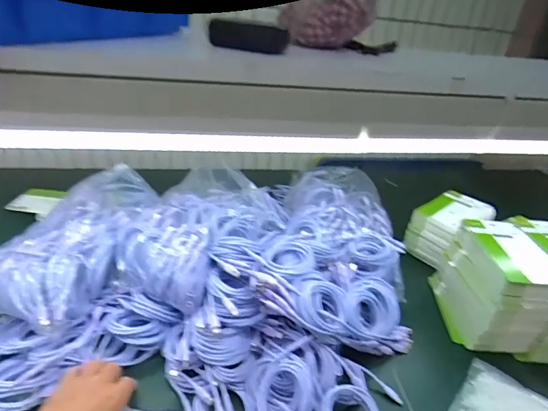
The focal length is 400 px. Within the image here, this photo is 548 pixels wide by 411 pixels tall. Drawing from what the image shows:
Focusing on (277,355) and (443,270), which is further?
(443,270)

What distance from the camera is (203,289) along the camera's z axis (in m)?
0.583

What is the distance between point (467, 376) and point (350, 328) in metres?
0.200

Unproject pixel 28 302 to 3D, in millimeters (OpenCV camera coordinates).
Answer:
(-334, 132, 542)

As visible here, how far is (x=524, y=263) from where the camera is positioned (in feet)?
2.184

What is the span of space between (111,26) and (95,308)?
0.408 m

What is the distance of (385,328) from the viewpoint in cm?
62.9

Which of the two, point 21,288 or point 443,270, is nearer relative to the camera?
point 21,288

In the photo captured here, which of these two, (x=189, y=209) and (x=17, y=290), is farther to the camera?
(x=189, y=209)

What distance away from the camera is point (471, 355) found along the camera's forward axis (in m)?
0.645

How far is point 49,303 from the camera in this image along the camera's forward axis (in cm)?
53.8

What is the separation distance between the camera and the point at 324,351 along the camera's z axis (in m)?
0.552

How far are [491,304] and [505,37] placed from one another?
161.7 cm

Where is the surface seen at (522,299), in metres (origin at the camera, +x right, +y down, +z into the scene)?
(0.373, 0.141, 0.596)

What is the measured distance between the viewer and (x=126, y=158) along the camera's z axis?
81.1 centimetres

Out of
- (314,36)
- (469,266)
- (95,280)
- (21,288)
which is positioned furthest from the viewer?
(469,266)

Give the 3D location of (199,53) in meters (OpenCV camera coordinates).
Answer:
(-0.082, -0.168, 0.438)

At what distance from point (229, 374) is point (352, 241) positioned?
31.5 centimetres

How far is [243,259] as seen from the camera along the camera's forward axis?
1.932ft

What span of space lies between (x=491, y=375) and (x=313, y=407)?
284mm

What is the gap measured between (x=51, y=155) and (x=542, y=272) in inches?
35.66

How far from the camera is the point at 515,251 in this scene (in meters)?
0.684

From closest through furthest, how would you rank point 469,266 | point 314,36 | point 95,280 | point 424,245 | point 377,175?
1. point 314,36
2. point 95,280
3. point 469,266
4. point 424,245
5. point 377,175
